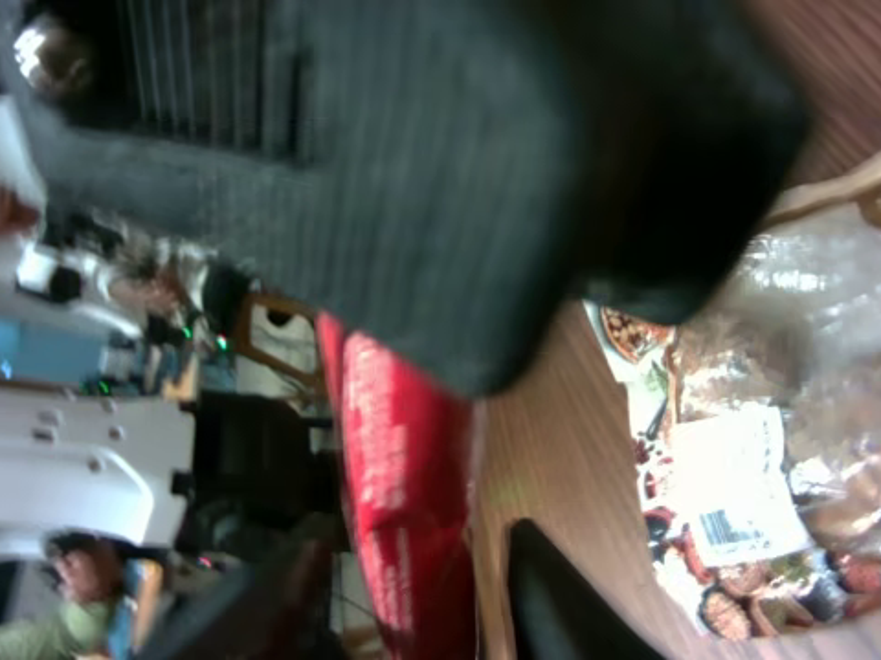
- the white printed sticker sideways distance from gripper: 10 cm to the right
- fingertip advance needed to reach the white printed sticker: 8 cm
